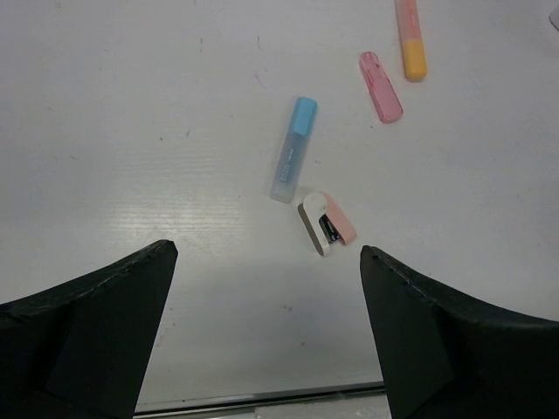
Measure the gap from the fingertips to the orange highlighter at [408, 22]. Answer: 38 cm.
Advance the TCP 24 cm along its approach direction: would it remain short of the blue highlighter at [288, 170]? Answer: No.
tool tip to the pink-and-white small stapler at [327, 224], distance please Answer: 21 cm.
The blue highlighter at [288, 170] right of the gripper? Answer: Yes.
